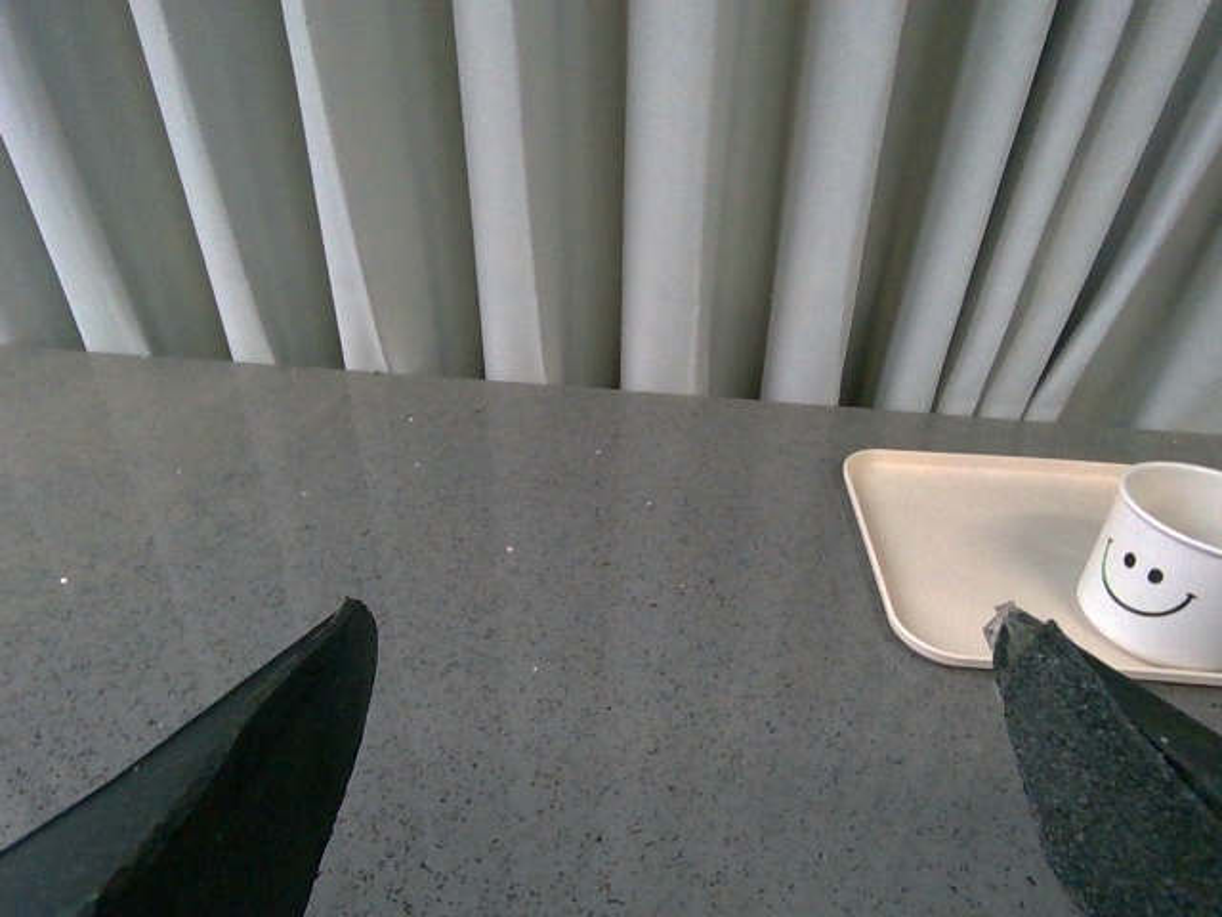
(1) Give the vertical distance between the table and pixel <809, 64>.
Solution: Its height is 10.8 in.
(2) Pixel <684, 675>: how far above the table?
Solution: It's 0.0 in up.
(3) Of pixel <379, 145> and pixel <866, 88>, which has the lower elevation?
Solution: It's pixel <379, 145>.
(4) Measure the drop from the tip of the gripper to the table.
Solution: The drop is 9.3 in.
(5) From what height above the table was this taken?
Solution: The camera is at 12.1 in.
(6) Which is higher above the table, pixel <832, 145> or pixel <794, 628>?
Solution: Pixel <832, 145> is higher.
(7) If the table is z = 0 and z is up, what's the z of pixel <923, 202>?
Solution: It's 7.0 in up.
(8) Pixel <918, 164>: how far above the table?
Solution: It's 8.1 in up.
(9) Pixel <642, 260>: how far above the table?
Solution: Its height is 4.9 in.
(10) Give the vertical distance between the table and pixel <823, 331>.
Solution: It's 2.8 in up.
